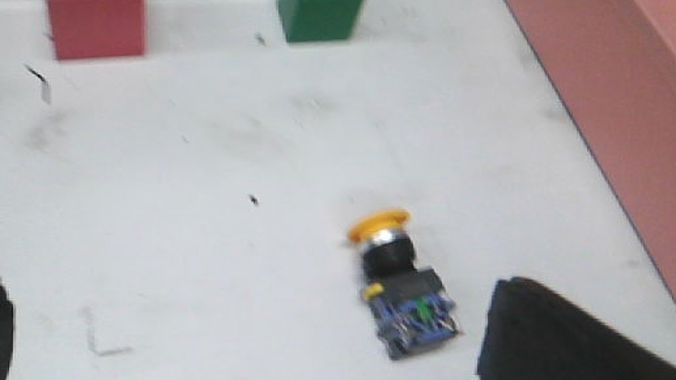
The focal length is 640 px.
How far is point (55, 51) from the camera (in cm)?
42.0
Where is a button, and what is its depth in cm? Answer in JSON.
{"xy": [404, 286], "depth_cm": 33.7}
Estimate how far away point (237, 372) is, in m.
0.33
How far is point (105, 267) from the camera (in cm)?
35.3
